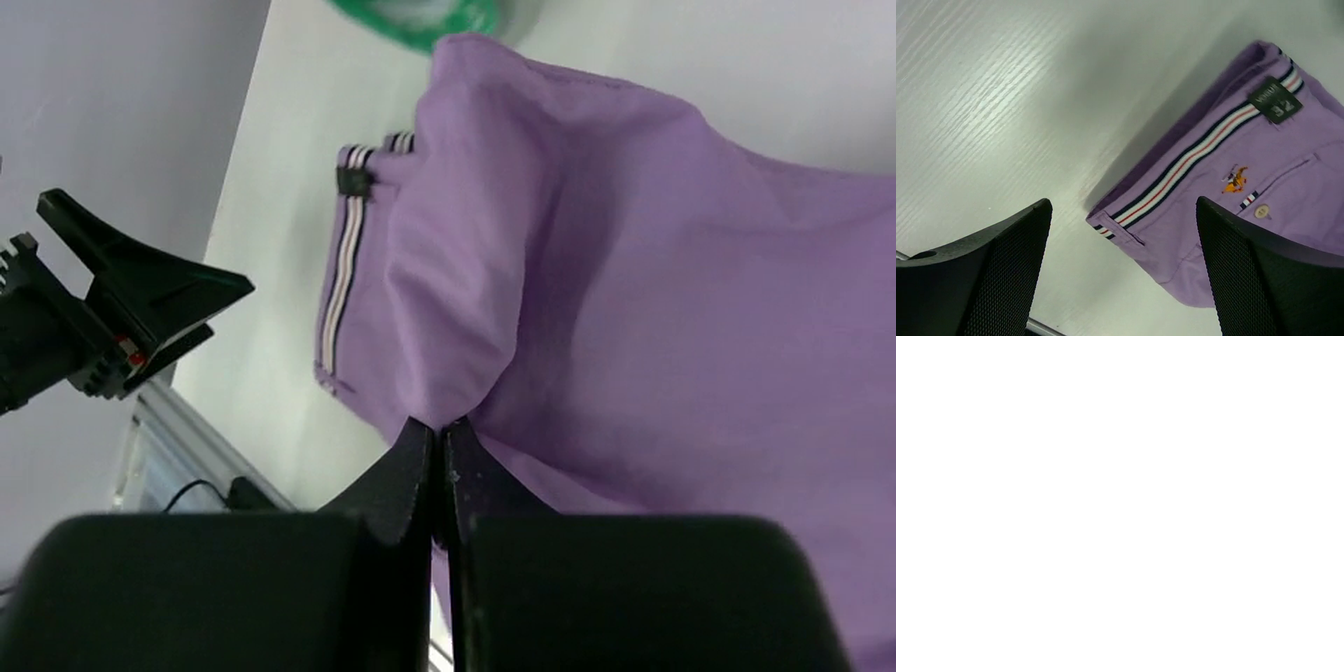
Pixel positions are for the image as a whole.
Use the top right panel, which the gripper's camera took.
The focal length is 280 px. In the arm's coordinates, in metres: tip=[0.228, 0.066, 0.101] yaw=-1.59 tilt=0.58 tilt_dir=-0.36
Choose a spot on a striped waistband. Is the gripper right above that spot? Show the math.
Striped waistband: at (1190, 164)
Going straight down, the gripper lands at: (1097, 155)
Gap right in the picture ≈ 0.070 m
Gap up in the picture ≈ -0.002 m
Picture right, in the arm's axes = (cos(yaw), sin(yaw)) = (cos(-1.59), sin(-1.59)) = (-0.019, -1.000)
Picture up, in the arm's axes = (-sin(yaw), cos(yaw)) = (1.000, -0.019)
Move = gap right × picture right + gap up × picture up = 0.070 × (-0.019, -1.000) + (-0.002) × (1.000, -0.019) = (-0.003, -0.070) m
New position = tip + move = (0.228, 0.066) + (-0.003, -0.070) = (0.225, -0.004) m
Distance to move = √((-0.003)² + (-0.070)²) = 0.070 m
Lined up (within 0.02 m)? 0.070 ≥ 0.02, so no
